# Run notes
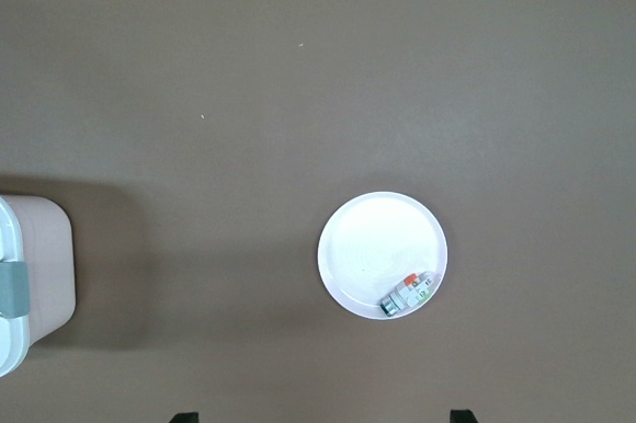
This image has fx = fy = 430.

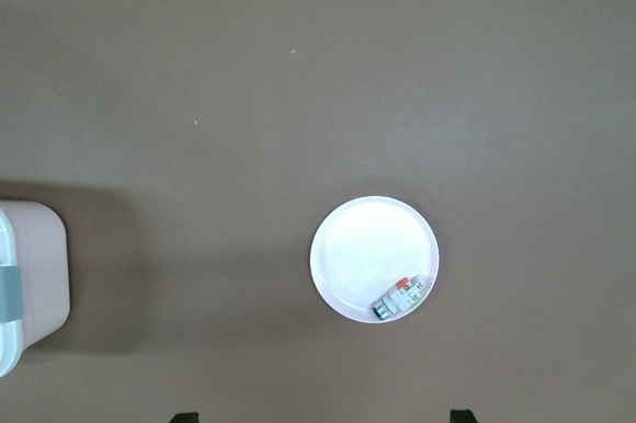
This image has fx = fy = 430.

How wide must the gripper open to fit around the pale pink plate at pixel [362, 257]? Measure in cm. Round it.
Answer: My estimate is 19 centimetres.
